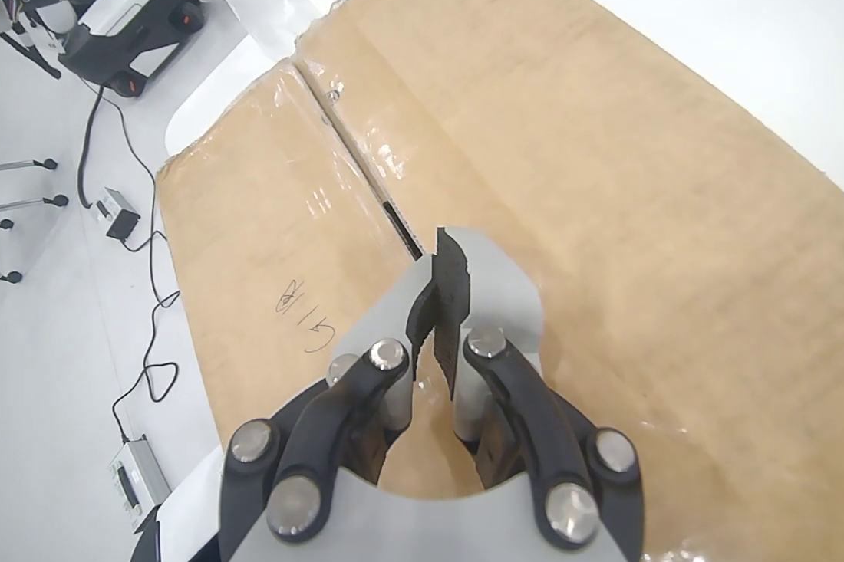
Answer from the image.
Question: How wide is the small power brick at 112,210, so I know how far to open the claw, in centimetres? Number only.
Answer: 14.7

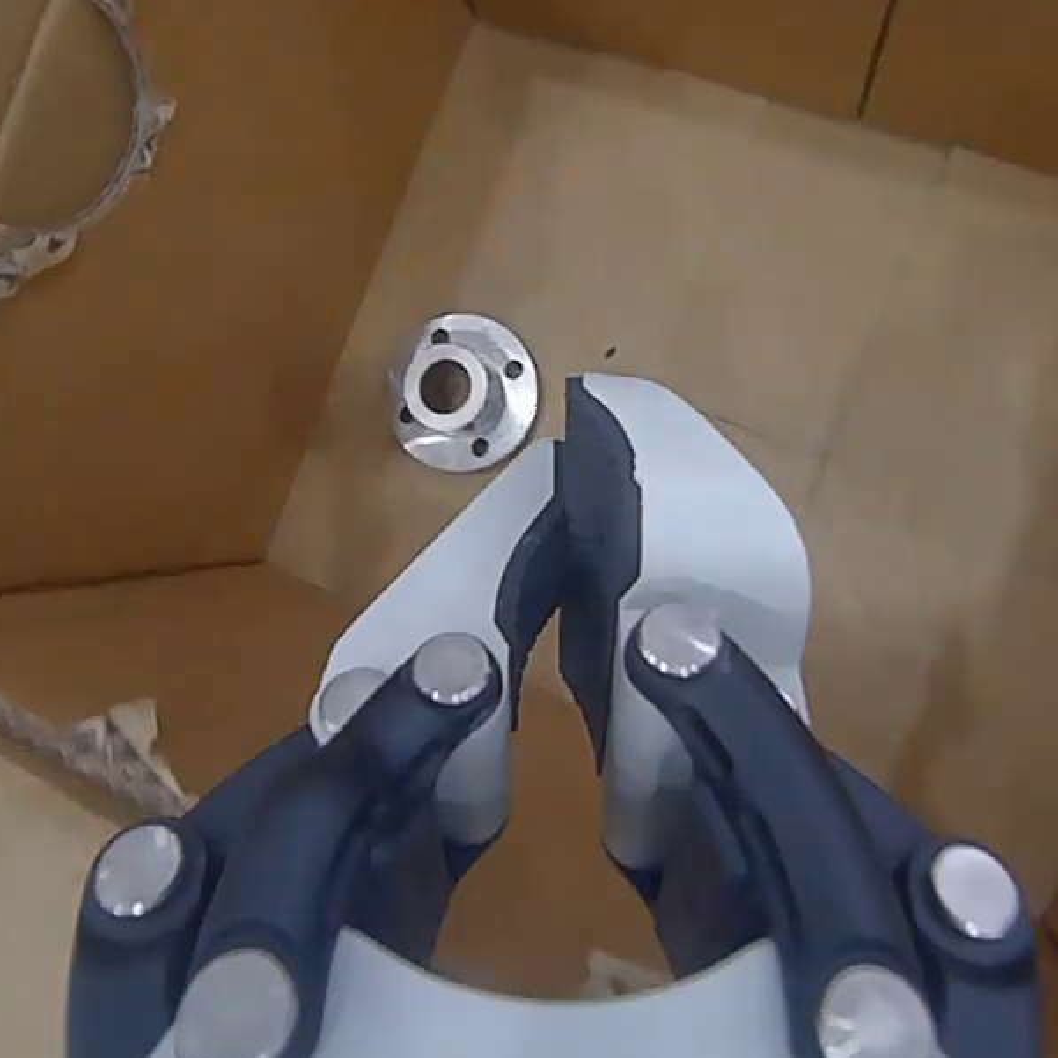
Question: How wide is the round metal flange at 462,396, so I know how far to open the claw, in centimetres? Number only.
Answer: 5.0

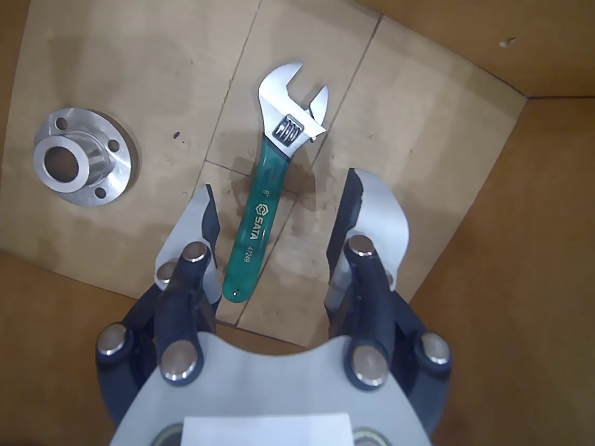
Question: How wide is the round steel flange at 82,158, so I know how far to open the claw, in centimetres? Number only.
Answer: 5.4

